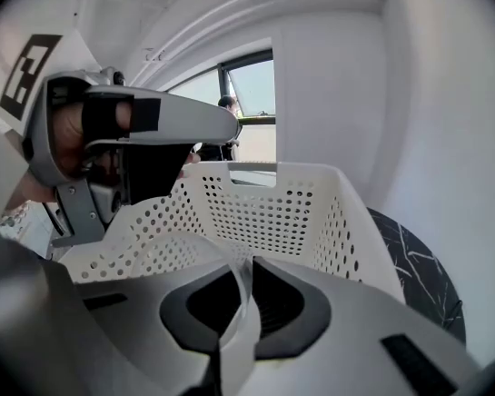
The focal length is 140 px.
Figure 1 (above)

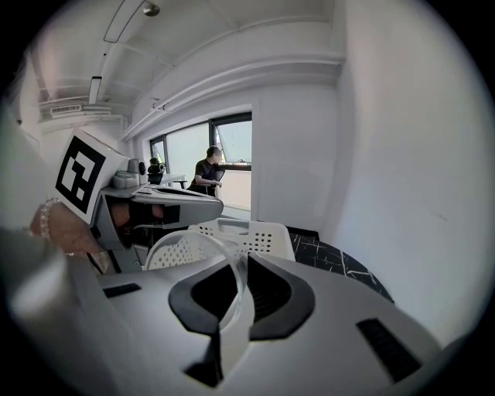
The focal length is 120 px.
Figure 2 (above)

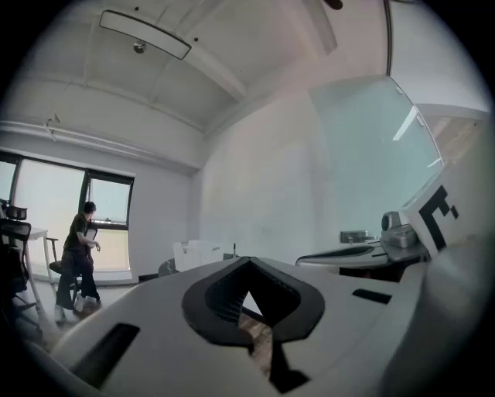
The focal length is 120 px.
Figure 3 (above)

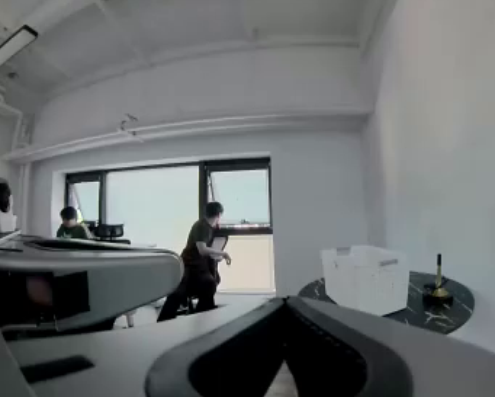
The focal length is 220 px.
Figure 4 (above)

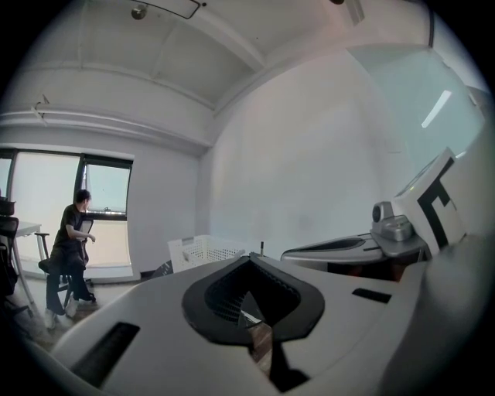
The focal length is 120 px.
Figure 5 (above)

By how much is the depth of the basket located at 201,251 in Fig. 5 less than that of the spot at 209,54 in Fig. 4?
183.1 centimetres

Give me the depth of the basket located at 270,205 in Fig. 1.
approx. 23.6 centimetres

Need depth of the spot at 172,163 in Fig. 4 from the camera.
approx. 290.6 centimetres

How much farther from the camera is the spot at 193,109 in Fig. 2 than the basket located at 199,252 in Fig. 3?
98.5 centimetres

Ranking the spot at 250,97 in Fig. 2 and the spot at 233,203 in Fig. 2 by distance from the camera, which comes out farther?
the spot at 233,203 in Fig. 2

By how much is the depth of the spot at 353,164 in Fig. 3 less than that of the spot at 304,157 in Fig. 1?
74.5 centimetres

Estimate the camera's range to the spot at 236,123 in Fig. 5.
approx. 126.7 centimetres

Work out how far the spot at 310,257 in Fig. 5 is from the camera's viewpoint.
approx. 10.2 centimetres

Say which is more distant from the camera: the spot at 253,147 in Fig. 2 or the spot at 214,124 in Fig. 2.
the spot at 214,124 in Fig. 2

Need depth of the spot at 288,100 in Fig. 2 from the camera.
approx. 111.4 centimetres

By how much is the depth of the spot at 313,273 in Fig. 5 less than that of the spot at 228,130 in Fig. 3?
156.4 centimetres

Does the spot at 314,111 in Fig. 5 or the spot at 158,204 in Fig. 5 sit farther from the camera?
the spot at 158,204 in Fig. 5

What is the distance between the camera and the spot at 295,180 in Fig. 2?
approx. 143.1 centimetres

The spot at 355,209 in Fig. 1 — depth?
approx. 11.1 centimetres

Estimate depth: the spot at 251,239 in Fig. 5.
approx. 101.2 centimetres

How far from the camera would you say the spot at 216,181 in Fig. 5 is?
approx. 146.1 centimetres

